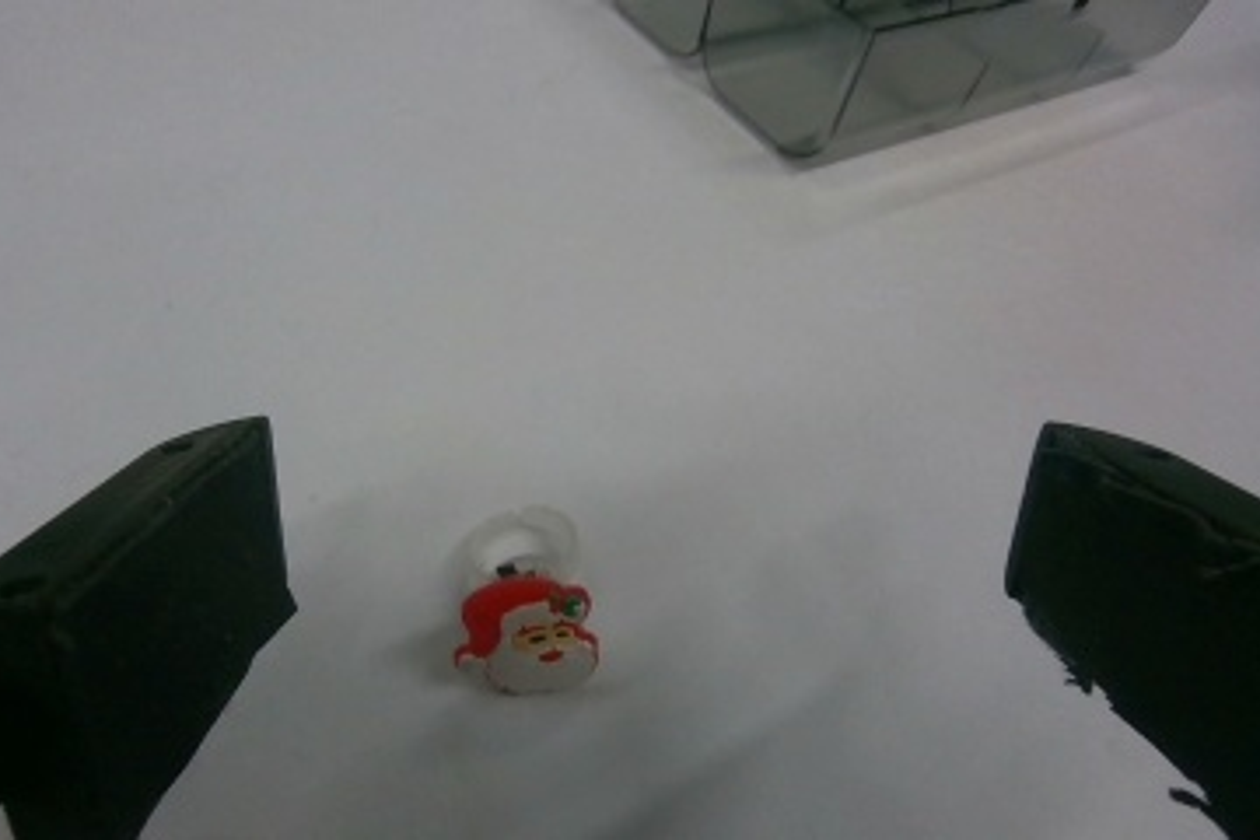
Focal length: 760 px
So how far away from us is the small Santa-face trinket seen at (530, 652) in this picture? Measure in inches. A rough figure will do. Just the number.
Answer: 5
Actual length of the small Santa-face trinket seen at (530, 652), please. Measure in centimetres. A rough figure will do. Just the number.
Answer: 3
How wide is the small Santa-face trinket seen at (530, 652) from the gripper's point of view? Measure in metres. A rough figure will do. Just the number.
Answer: 0.02
